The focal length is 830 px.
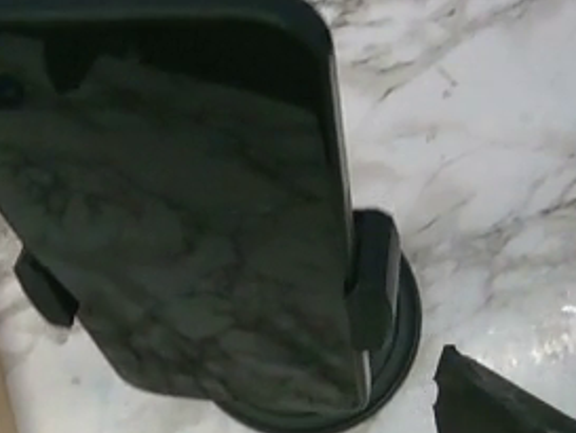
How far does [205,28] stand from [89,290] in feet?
0.302

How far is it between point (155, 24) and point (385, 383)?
0.946ft

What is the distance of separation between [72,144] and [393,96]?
29.3cm

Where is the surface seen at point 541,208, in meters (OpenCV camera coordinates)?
(0.117, -0.003, 0.394)

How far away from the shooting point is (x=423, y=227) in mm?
398

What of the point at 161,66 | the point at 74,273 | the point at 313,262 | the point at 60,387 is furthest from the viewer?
the point at 60,387

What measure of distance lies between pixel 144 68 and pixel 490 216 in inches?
11.81

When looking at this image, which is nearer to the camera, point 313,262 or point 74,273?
point 313,262

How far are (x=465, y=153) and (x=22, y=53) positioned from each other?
1.012 feet

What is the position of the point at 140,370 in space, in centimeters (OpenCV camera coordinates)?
(-4.1, 4.3, 22.8)

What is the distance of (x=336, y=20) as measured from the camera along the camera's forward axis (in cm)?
42.6

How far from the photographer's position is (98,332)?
208 mm

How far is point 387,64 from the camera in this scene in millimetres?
418

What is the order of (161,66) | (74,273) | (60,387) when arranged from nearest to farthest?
(161,66) < (74,273) < (60,387)

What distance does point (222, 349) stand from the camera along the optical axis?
0.676 ft

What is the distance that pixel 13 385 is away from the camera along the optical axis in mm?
399

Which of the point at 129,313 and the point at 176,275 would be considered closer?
the point at 176,275

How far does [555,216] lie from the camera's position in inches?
15.47

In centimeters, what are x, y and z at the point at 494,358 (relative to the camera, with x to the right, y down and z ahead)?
(9.3, 6.5, 38.1)

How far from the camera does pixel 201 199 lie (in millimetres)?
147

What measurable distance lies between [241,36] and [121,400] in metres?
0.311

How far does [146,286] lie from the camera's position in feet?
0.596

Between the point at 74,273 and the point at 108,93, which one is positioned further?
the point at 74,273
